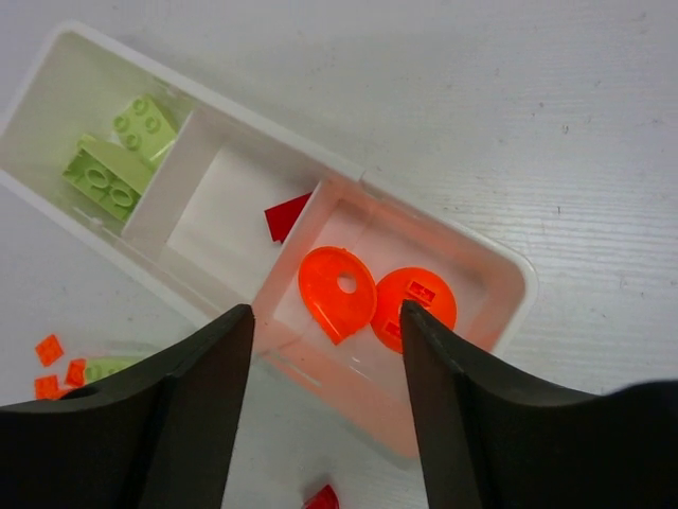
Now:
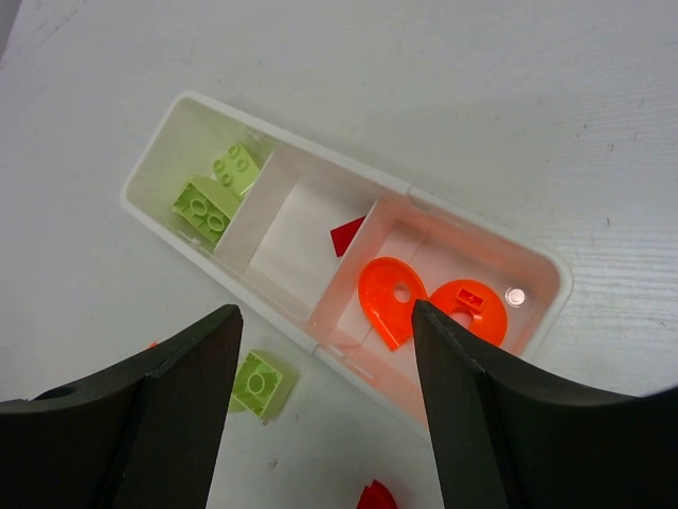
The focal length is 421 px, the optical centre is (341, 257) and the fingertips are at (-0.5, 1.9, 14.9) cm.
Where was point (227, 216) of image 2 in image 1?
[135, 190]
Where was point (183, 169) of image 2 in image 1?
[73, 125]
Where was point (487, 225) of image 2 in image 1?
[450, 222]
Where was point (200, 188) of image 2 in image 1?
[98, 156]
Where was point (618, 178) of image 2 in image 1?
[570, 164]
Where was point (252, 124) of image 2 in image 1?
[164, 77]
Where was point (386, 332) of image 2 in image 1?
[328, 324]
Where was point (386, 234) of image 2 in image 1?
[328, 216]
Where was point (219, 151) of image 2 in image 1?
[121, 103]
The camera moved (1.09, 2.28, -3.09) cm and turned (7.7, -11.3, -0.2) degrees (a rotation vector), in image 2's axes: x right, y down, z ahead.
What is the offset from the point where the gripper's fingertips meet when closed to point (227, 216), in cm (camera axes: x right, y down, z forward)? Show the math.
Match in image 1: (135, 190)
Lens distortion: small
With the camera's turn undone = (135, 190) rotated by (-7.7, 11.3, 0.2) degrees = (232, 249)
Disparity in y = 249 - 216 = 33 px
Pixels from centre = 249 - 257 = -8 px
Depth = (focal length * move down - pixels from centre * move ahead) / disparity = (421 * 2.28 - (-8) * (-3.09)) / 33 = (959.88 - 24.72) / 33 = 935.16 / 33 = 28.3 cm
Right of the camera = (x - centre x) * depth / focal length = (227 - 341) * 28.3 / 421 = -7.7 cm
Down from the camera = (y - centre y) * depth / focal length = (216 - 257) * 28.3 / 421 = -2.8 cm
Offset = (right, down, depth) - fingertips = (-7.7, -2.8, 28.3) - (-0.5, 1.9, 14.9) = (-7.2, -4.7, 13.4) cm
Between the fingers? no
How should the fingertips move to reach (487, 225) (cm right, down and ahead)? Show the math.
Match in image 1: (450, 222)
Lens distortion: small
With the camera's turn undone = (450, 222) rotated by (-7.7, 11.3, 0.2) degrees = (544, 279)
Disparity in x = 544 - 487 = 57 px
Pixels from centre = 544 - 341 = 203 px
Depth = (focal length * move right - pixels from centre * move ahead) / disparity = (421 * 1.09 - 203 * (-3.09)) / 57 = (458.89 - (-627.27)) / 57 = 1086.16 / 57 = 19.1 cm
Right of the camera = (x - centre x) * depth / focal length = (487 - 341) * 19.1 / 421 = 6.6 cm
Down from the camera = (y - centre y) * depth / focal length = (225 - 257) * 19.1 / 421 = -1.5 cm
Offset = (right, down, depth) - fingertips = (6.6, -1.5, 19.1) - (-0.5, 1.9, 14.9) = (7.1, -3.4, 4.2) cm
Between the fingers? no
